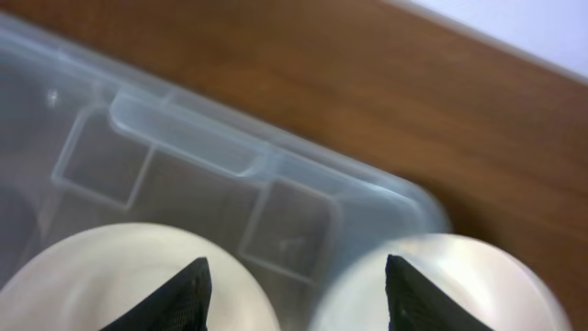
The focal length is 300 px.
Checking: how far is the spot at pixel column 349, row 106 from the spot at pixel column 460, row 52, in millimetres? 119 mm
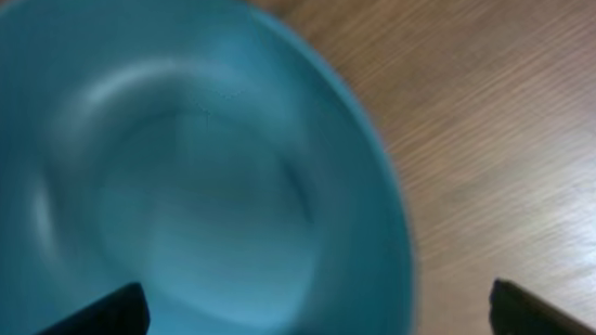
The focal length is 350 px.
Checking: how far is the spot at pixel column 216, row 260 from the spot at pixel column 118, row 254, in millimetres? 57 mm
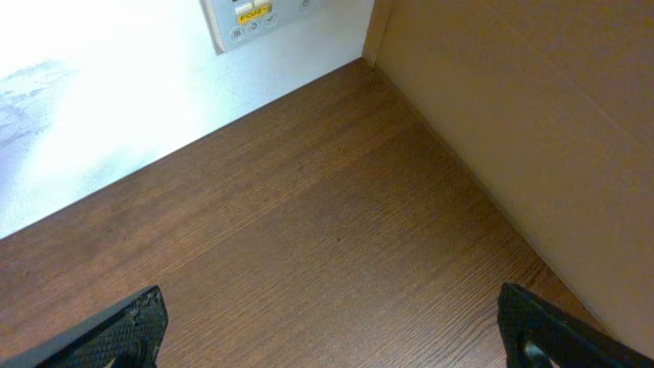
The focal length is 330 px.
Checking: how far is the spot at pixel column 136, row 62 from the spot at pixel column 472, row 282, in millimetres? 452 mm
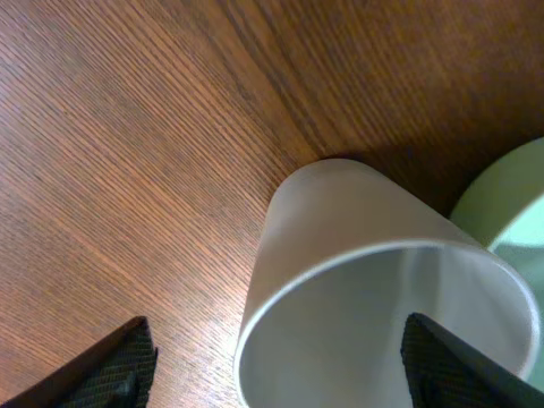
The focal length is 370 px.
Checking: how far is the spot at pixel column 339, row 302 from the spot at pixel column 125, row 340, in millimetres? 92 mm
